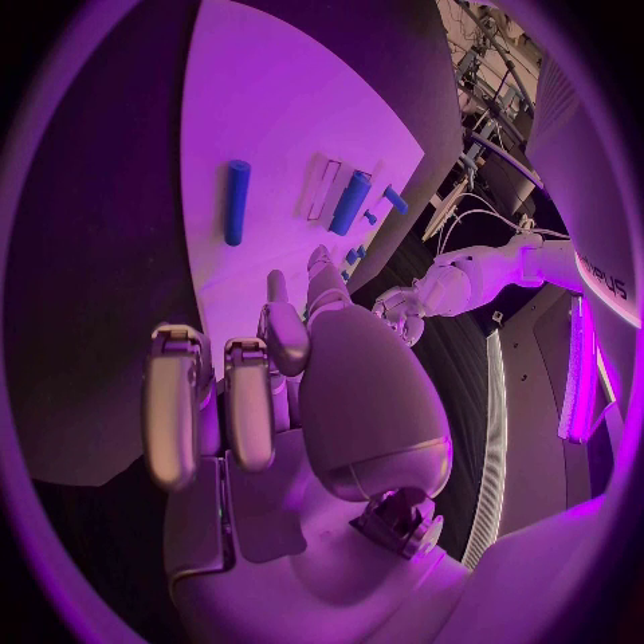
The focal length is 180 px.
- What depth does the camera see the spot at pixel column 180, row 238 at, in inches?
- The camera is 4.0 in from the spot at pixel column 180, row 238.
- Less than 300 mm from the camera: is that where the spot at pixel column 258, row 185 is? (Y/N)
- Y
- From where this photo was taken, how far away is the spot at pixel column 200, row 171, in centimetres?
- About 8.1 cm from the camera.
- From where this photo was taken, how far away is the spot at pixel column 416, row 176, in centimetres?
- Estimated at 31.4 cm.
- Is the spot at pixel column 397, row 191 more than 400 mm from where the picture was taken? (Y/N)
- N
